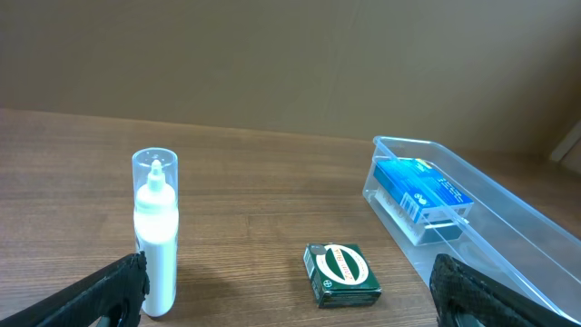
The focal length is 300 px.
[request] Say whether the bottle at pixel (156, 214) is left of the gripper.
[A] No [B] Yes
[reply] B
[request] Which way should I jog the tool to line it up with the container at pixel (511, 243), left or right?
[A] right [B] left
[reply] A
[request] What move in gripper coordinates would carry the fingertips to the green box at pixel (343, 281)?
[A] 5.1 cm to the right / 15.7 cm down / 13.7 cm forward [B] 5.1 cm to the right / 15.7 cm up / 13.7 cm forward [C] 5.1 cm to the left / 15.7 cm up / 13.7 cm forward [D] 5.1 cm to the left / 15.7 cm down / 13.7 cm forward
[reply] A
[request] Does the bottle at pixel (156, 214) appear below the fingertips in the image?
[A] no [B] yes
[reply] A
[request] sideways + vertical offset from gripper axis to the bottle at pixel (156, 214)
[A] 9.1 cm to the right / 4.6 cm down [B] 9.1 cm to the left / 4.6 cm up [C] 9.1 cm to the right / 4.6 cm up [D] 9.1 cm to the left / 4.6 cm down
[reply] D
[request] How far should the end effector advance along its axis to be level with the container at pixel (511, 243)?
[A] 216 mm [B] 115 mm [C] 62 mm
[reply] A
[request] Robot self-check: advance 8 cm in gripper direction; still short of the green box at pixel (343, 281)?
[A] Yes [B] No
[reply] A
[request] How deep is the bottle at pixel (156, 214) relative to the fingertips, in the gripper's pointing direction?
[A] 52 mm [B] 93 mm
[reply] B
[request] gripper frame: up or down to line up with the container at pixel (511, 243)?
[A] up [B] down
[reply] B
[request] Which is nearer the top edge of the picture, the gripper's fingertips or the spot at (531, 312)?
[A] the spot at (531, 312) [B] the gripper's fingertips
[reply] B
